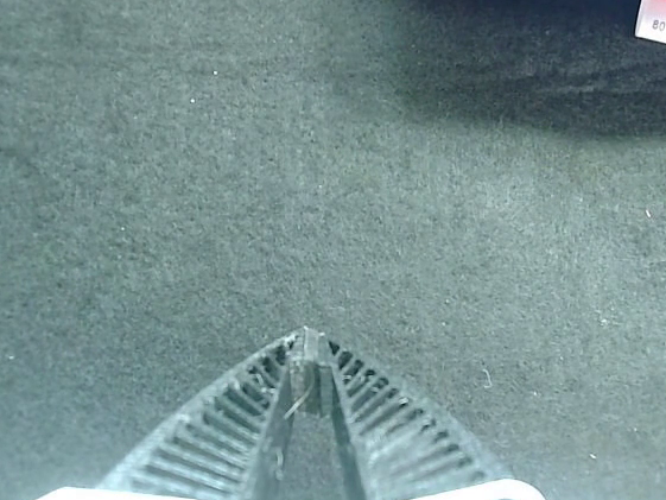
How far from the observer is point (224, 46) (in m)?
0.175

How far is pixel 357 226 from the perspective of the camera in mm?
160

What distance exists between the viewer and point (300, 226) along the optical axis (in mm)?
160

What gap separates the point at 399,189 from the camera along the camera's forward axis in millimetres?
163

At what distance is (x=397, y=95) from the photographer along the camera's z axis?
17.2 centimetres

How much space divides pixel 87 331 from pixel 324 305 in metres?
0.066

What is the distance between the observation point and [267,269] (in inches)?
6.16

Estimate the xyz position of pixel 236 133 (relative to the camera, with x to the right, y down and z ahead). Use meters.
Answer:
(-0.030, -0.036, 0.167)

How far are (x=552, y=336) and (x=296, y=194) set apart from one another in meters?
0.085

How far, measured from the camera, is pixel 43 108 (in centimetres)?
16.8

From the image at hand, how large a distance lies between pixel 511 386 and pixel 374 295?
0.045 meters

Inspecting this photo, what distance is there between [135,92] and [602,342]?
0.158 m

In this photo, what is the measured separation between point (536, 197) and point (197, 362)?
0.110 m

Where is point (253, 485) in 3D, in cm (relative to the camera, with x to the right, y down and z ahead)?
(-1.3, 3.7, 8.6)

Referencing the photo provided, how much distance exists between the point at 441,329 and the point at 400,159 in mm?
53

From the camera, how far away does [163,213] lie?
160 mm

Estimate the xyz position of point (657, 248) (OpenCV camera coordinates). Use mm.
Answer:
(96, 0, 161)

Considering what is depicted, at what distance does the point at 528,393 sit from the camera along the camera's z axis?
0.489 ft
